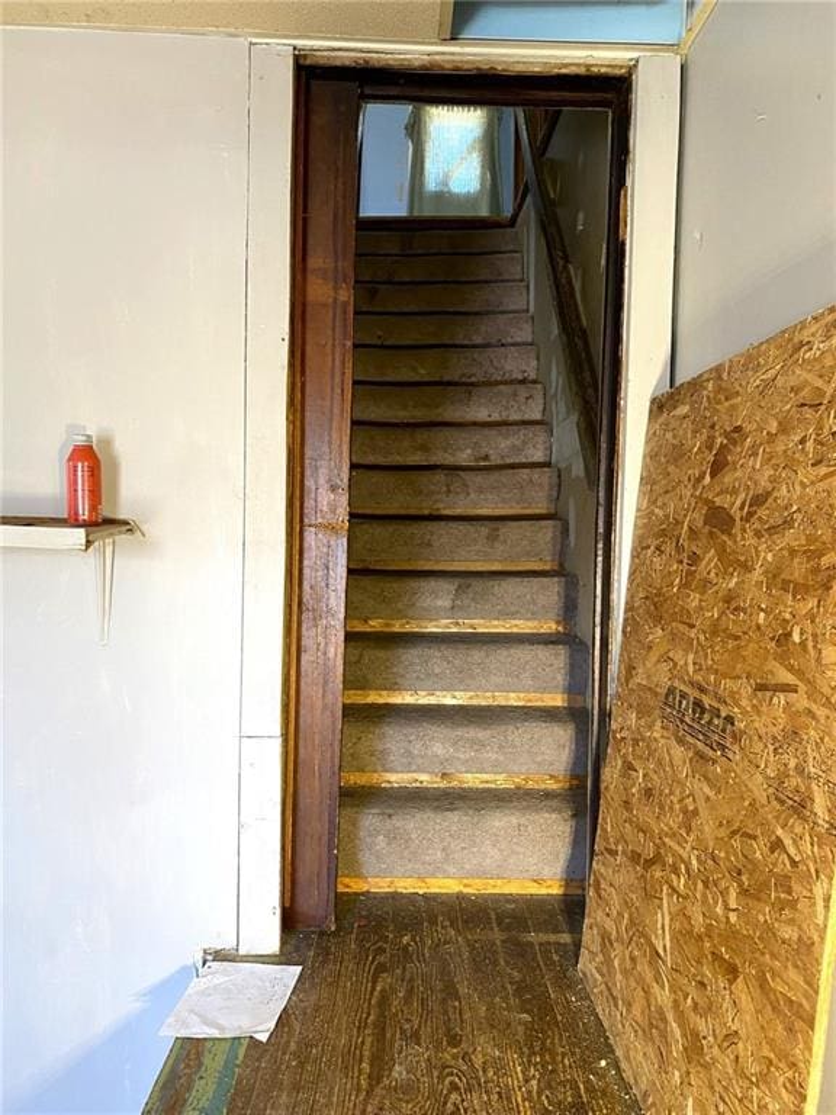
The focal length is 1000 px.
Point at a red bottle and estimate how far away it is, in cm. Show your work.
Position in the image: (83, 482)
Edge pixels: (82, 434), (86, 526)
Apparent span = sqrt((86 - 82)^2 + (526 - 434)^2) = 92 px
Actual span: about 19.6 cm
Distance = focal length * actual span / apparent span = 1000 * 19.6 / 92 = 213.0 cm
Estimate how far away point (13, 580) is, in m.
2.29
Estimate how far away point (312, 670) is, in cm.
238.7
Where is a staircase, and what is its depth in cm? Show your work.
Position in the image: (455, 584)
Edge pixels: (437, 235), (472, 886)
Apparent span = sqrt((472 - 437)^2 + (886 - 235)^2) = 652 px
Actual span: about 213.4 cm
Distance = focal length * actual span / apparent span = 1000 * 213.4 / 652 = 327.3 cm
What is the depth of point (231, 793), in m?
2.33
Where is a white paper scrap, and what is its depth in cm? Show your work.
Position in the image: (232, 1001)
Edge pixels: (160, 1030), (298, 977)
Apparent span = sqrt((298 - 160)^2 + (1030 - 977)^2) = 148 px
Actual span: about 31.7 cm
Distance = focal length * actual span / apparent span = 1000 * 31.7 / 148 = 214.2 cm
